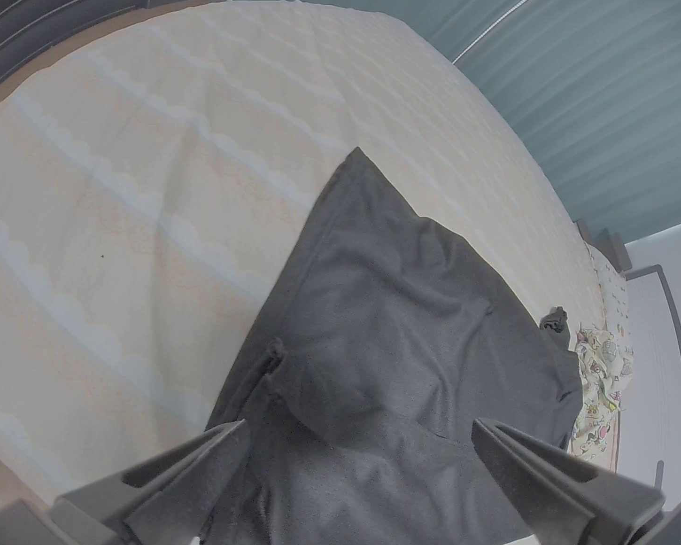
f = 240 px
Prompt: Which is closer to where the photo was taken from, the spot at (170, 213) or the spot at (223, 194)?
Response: The spot at (170, 213).

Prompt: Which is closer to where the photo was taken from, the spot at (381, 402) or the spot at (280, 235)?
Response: The spot at (381, 402).

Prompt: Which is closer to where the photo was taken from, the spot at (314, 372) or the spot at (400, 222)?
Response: The spot at (314, 372).

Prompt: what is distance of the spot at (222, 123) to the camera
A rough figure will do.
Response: 7 inches.

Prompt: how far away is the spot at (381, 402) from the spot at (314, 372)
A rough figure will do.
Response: 2 inches.

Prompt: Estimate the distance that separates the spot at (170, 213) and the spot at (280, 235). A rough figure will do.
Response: 3 inches.

